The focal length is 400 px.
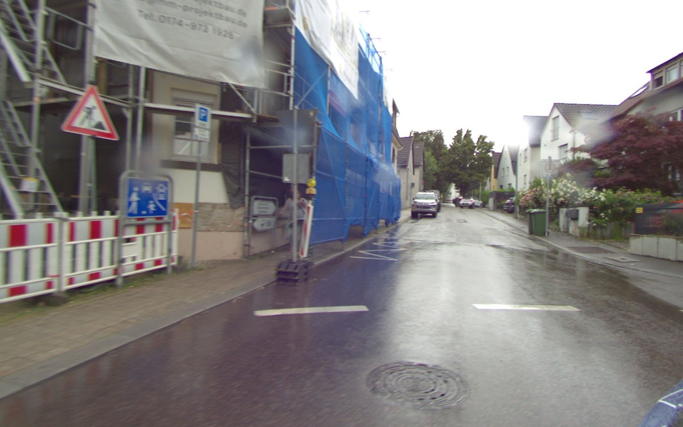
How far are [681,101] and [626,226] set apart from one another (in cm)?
1215

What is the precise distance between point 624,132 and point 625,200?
5601 mm

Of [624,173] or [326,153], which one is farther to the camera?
[624,173]

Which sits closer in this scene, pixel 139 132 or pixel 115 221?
pixel 115 221

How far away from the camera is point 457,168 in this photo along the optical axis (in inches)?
2463

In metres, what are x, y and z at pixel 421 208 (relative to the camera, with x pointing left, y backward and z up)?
(-5.71, -28.53, 0.36)

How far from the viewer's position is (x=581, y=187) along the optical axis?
57.4 feet

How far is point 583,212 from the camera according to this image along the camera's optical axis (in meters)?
15.6

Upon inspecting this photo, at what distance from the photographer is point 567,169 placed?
62.2ft

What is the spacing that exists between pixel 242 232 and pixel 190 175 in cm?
161

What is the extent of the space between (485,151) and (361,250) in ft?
194

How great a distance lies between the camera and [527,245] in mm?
13066

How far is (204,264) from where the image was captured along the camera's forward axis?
8.04 metres

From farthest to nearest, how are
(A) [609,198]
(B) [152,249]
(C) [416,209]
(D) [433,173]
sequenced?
1. (D) [433,173]
2. (C) [416,209]
3. (A) [609,198]
4. (B) [152,249]

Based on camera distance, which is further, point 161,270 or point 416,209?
point 416,209

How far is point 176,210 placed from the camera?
8.37 m

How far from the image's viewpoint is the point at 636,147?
18131 millimetres

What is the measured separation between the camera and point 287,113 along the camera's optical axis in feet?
23.4

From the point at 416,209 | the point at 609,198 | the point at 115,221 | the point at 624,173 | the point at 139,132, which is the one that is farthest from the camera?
the point at 416,209

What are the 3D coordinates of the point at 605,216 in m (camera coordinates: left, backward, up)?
(-10.30, -15.51, -0.10)

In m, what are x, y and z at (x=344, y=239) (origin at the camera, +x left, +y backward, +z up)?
(-0.11, -12.73, -0.80)

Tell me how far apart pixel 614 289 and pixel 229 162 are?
14.8 metres

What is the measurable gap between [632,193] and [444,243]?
320 inches
